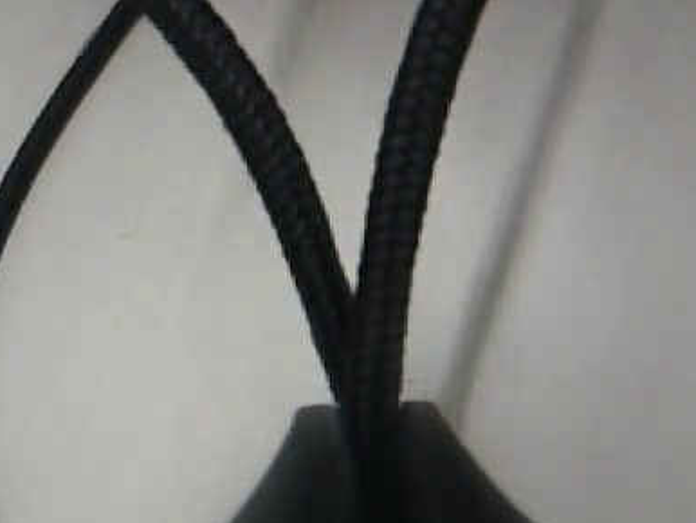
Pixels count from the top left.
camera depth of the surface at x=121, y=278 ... 24.9 cm
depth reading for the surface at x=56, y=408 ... 24.7 cm
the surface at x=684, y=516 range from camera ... 21.7 cm
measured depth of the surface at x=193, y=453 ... 23.9 cm
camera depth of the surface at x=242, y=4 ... 25.5 cm
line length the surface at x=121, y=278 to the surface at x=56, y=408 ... 4.0 cm
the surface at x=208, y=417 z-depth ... 23.9 cm
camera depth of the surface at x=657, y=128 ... 23.1 cm
